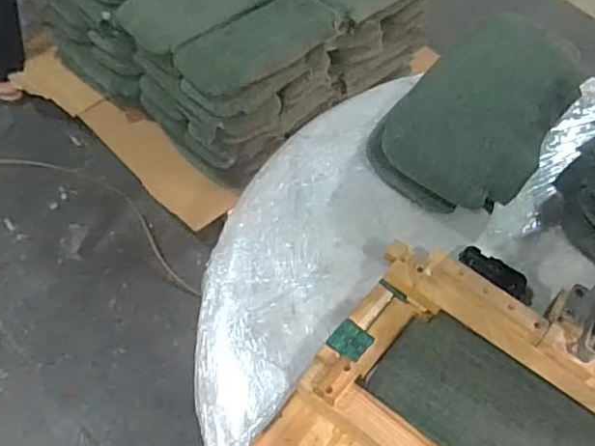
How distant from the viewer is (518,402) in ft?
2.227

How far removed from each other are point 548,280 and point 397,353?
0.328 meters

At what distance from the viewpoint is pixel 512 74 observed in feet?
3.323

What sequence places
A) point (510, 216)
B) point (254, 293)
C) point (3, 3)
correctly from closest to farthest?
point (254, 293) → point (510, 216) → point (3, 3)

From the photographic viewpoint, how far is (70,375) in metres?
1.570

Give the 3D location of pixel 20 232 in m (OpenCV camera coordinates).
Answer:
(-0.825, 0.035, 1.822)

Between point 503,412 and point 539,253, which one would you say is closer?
point 503,412

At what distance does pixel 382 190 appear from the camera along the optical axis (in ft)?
3.186

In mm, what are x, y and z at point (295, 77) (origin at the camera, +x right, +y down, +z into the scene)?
(1, -407, 1659)

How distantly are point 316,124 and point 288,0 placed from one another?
798 mm

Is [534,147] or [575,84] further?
[575,84]

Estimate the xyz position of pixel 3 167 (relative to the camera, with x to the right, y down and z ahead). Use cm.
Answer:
(-94.6, -17.3, 199.2)

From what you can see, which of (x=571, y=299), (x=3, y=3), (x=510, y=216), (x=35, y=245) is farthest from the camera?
(x=3, y=3)

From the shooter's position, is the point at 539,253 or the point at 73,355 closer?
the point at 539,253

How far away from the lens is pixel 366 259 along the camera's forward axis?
2.906 feet

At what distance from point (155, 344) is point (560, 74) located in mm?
1214

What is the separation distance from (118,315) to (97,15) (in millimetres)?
910

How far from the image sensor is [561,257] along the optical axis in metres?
0.903

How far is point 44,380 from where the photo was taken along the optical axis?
5.118 feet

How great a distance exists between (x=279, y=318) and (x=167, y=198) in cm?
110.3

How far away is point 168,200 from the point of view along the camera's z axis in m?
1.837

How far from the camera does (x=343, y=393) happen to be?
68.8cm

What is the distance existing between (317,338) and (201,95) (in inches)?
38.61
